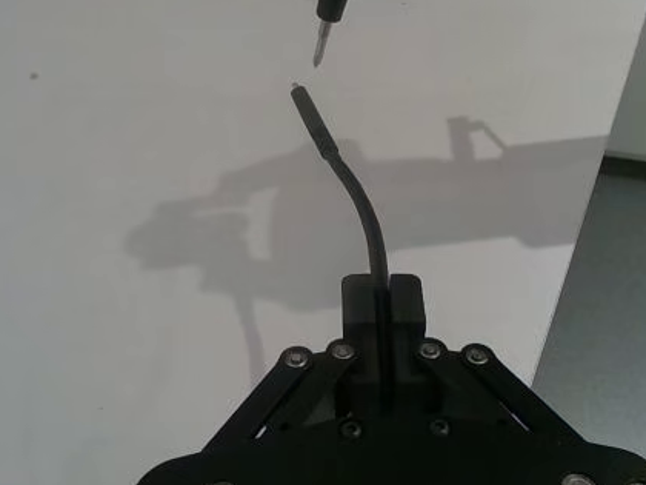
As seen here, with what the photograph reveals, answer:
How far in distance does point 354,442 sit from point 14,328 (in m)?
0.272

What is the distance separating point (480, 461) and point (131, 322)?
0.245 meters

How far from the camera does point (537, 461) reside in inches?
3.74

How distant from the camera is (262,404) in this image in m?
0.130

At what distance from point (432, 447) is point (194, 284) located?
23.0 centimetres

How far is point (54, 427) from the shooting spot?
0.959ft

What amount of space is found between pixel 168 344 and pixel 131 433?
4.4 cm

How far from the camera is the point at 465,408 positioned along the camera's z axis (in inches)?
4.92

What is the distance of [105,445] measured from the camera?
283 mm

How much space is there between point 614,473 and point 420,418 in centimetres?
3.3

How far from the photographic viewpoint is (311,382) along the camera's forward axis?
5.35 inches

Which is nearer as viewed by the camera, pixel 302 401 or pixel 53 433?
pixel 302 401

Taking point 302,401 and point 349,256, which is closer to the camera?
point 302,401

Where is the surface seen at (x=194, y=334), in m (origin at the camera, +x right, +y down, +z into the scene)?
(-0.062, 0.045, 0.298)

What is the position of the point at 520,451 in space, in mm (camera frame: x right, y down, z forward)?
(32, 34, 97)

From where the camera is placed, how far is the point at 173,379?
0.952 feet

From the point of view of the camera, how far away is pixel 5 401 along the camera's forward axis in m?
0.302

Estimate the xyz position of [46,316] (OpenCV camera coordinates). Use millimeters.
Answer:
(-142, 38, 319)

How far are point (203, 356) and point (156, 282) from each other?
0.051m

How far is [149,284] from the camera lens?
317 mm
